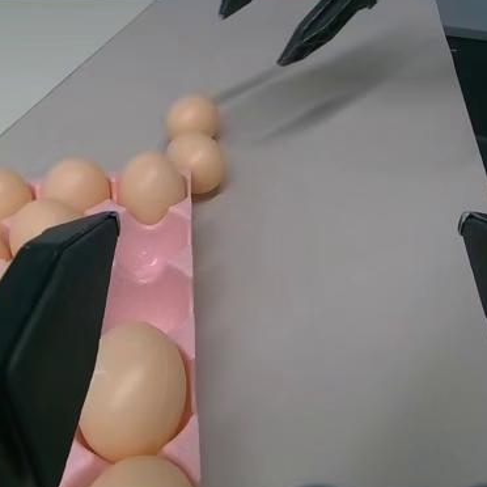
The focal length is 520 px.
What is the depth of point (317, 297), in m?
0.263
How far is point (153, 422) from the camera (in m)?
0.169
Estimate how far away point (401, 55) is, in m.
0.503
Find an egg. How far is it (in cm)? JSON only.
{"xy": [134, 402], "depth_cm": 17.0}
